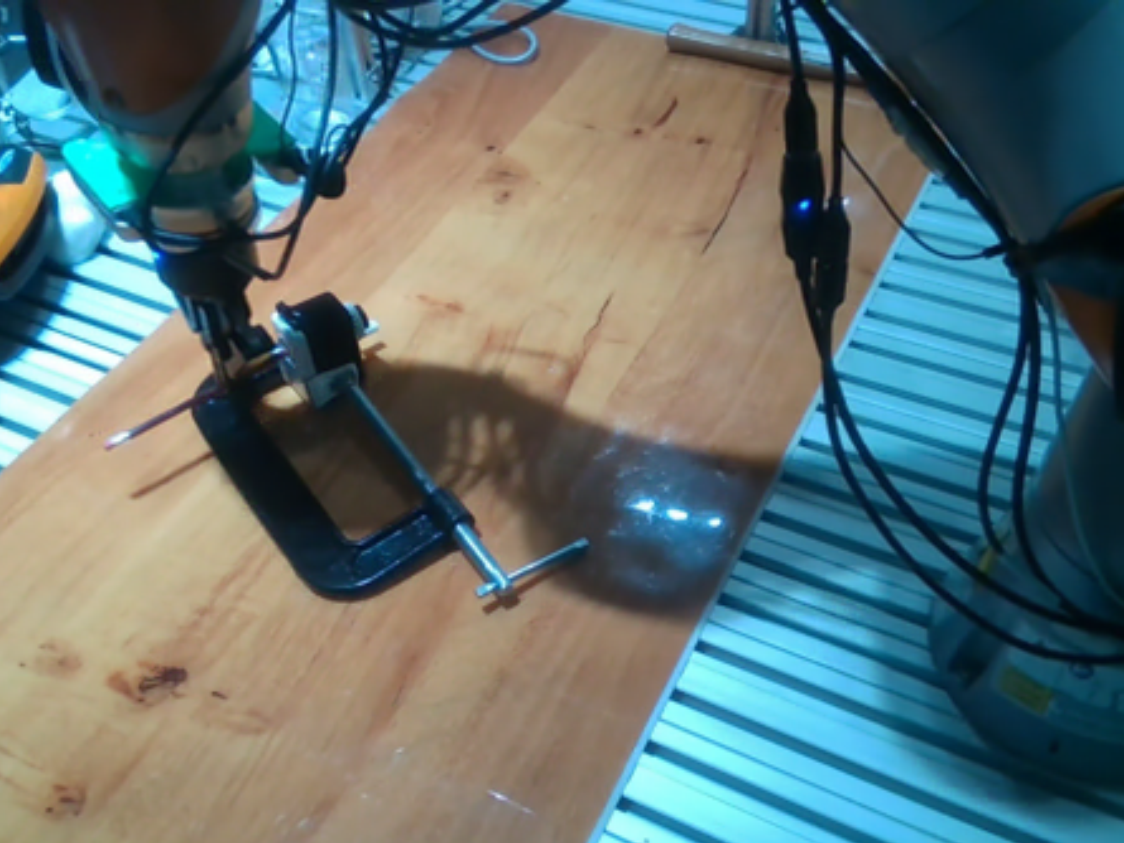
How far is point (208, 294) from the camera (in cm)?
85.9
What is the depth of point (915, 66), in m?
0.526
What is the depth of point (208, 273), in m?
0.845
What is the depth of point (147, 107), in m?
0.717
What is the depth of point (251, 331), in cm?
88.5
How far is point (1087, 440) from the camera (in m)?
0.682
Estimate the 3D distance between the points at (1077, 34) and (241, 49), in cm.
49.0
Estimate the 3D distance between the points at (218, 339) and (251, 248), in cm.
8.9
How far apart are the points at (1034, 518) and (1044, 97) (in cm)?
29.1
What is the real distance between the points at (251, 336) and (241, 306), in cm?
2.4
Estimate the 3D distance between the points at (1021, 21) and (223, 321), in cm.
61.4
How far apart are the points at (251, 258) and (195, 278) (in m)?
0.044
